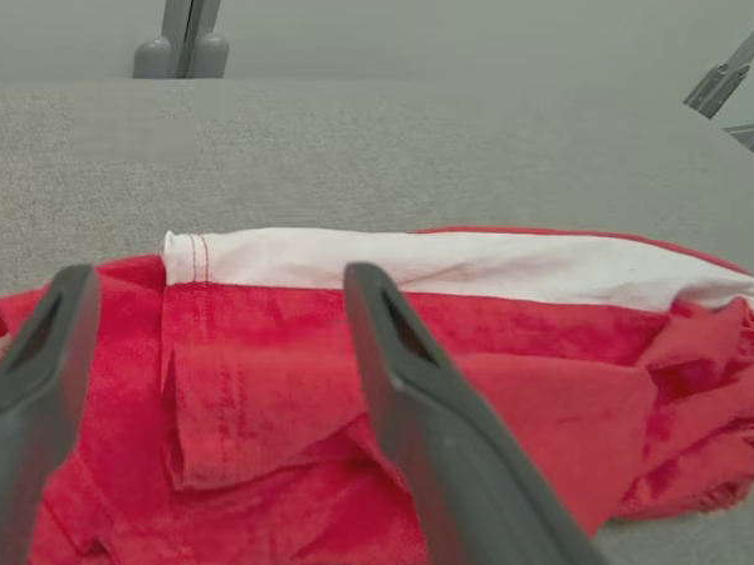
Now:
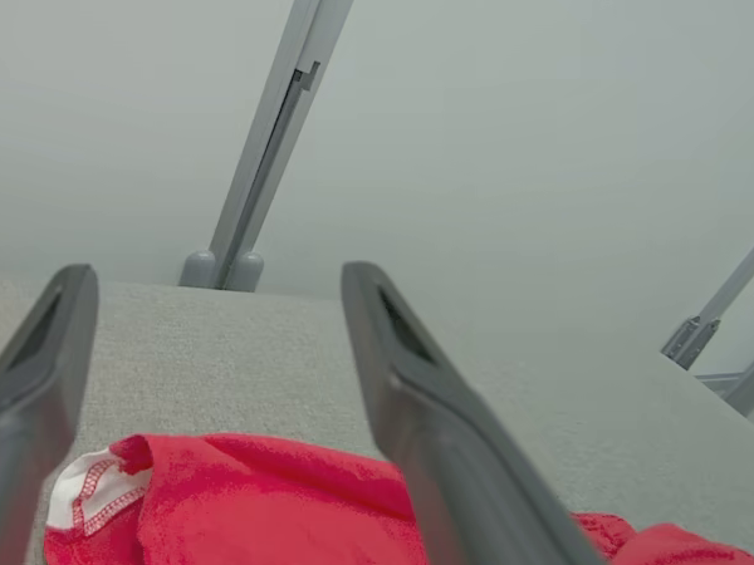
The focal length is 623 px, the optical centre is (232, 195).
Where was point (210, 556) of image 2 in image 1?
[106, 423]
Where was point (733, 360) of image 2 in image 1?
out of view
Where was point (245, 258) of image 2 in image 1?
[206, 40]
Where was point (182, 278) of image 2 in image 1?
[136, 69]
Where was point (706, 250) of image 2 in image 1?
out of view
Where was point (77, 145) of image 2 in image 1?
out of view
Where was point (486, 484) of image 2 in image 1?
on the gripper
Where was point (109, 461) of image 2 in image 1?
out of view
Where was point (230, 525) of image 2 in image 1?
[135, 379]
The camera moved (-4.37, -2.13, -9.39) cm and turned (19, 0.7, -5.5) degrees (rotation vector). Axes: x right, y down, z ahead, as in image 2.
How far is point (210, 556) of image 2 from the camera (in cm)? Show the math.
Match in image 1: (106, 423)
Lens distortion: small
Corrected for the turn = (106, 423) rotated by (-19, -0.7, 5.5) degrees = (34, 684)
Parallax in x = 34 - 210 = -176 px
Pixels from centre = 34 - 232 = -198 px
Depth = (focal length × move right - pixels from centre × move ahead) / parallax = (623 × (-4.37) - (-198) × (-9.39)) / (-176) = (-2722.51 - 1859.22) / (-176) = -4581.73 / (-176) = 26.0 cm
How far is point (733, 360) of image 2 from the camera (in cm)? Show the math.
Match in image 1: out of view, so can't triangulate
Depth by eye ≈ 119.6 cm
